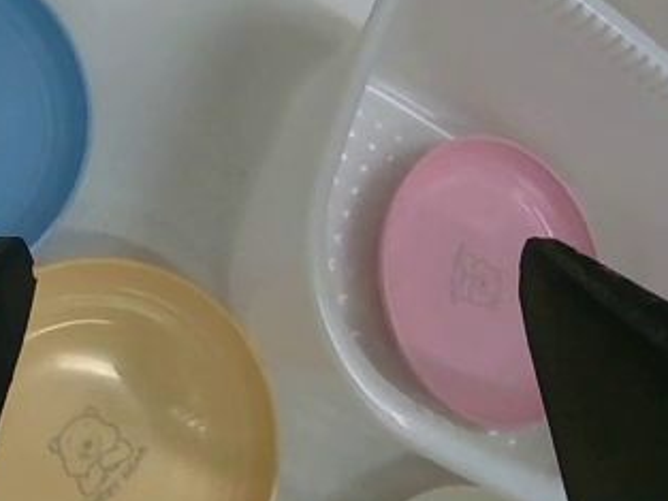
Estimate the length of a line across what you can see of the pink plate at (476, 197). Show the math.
Real size ≈ 19.1 cm
Edge pixels: (440, 398), (516, 145)
Size in the image = sqrt((516 - 440)^2 + (398 - 145)^2) = 264 px
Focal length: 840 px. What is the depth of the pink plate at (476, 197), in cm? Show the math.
Distance from the camera = focal length * real size / size in the image = 840 * 19.1 / 264 = 60.8 cm
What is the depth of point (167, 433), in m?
0.452
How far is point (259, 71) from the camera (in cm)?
54.1
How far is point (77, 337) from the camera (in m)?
0.439
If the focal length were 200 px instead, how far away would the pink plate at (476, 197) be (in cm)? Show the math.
Distance from the camera = focal length * real size / size in the image = 200 * 19.1 / 264 = 14.5 cm
